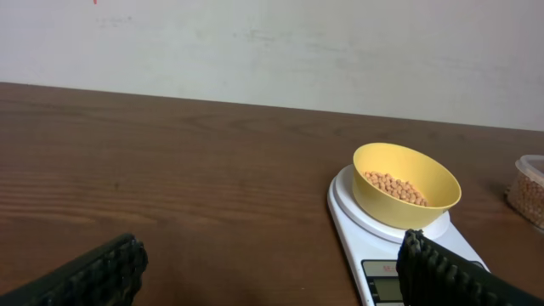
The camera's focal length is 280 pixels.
After a left-right mirror of this image, would the part of the white scale seen at (371,239) sit in the right or left half? Answer: left
If this image were split down the middle into two tiles, which tile would lack the part of the white scale seen at (371,239), right or left? Answer: left
